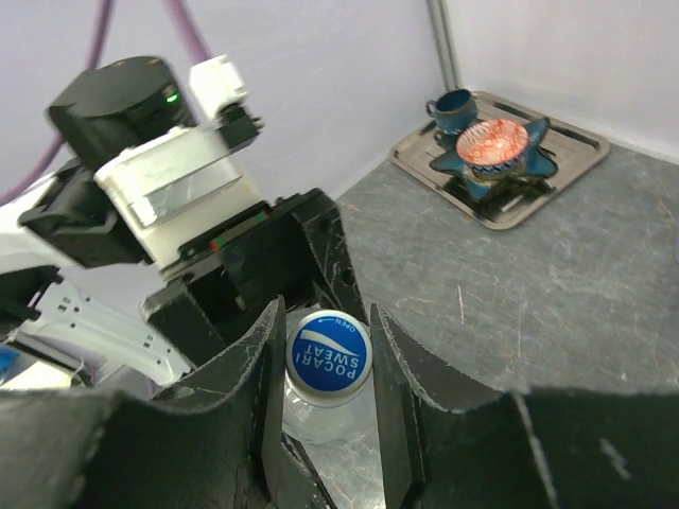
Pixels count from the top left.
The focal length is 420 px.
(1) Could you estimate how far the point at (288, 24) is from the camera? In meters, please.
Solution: 0.723 meters
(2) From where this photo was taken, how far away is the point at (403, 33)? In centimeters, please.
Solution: 85.0 centimeters
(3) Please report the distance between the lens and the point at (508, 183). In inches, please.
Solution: 27.8 inches
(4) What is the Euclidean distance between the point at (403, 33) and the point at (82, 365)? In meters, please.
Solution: 0.938 meters
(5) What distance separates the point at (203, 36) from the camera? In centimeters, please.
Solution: 66.3 centimeters
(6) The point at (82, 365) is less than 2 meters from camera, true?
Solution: yes
